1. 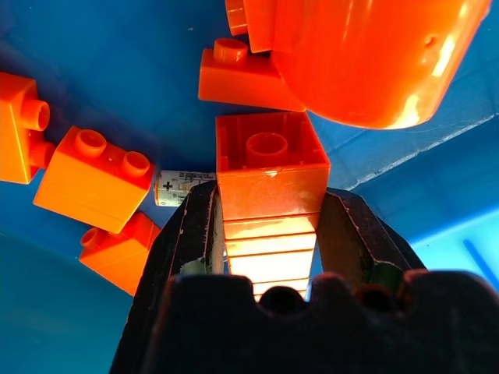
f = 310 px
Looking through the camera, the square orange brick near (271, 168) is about 3.4 inches away.
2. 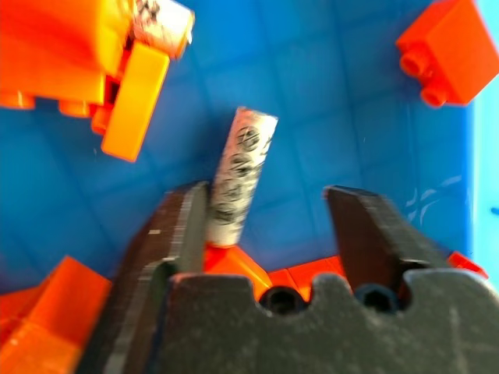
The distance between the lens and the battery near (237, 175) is 4.0 inches.
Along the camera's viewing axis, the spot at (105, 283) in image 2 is 4.1 inches out.
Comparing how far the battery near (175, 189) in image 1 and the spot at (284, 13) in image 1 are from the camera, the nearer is the spot at (284, 13) in image 1.
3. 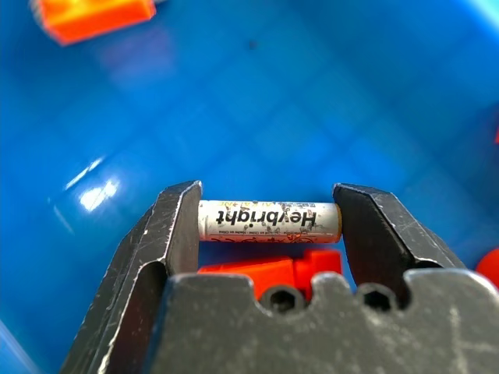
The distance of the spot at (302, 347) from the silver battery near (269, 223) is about 2.2 inches.
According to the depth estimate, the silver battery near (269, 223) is 4.0 inches from the camera.
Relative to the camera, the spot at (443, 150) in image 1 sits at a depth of 4.6 inches.
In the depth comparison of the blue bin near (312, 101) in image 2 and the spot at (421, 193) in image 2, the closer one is the blue bin near (312, 101) in image 2.
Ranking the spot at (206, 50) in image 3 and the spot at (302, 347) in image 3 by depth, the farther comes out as the spot at (206, 50) in image 3.
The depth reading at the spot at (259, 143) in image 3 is 4.5 inches.
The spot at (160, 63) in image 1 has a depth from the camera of 3.6 inches.
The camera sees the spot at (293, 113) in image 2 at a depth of 4.4 inches.
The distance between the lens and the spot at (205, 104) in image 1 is 3.9 inches.
